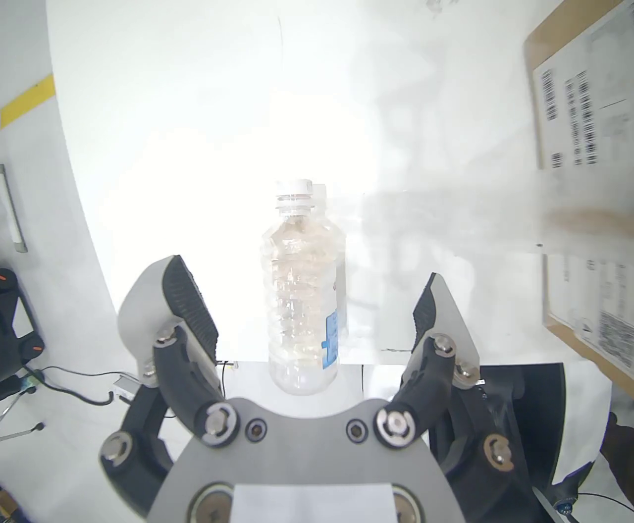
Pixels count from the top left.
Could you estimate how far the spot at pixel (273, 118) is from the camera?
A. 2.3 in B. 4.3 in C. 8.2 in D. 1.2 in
C. 8.2 in

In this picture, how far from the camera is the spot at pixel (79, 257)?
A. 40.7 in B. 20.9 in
A. 40.7 in

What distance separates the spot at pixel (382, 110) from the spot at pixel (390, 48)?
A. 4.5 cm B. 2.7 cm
A. 4.5 cm

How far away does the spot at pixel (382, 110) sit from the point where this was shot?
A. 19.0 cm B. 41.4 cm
A. 19.0 cm

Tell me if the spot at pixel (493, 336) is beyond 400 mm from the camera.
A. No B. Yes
A. No

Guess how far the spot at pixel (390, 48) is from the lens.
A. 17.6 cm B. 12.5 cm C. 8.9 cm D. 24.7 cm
A. 17.6 cm

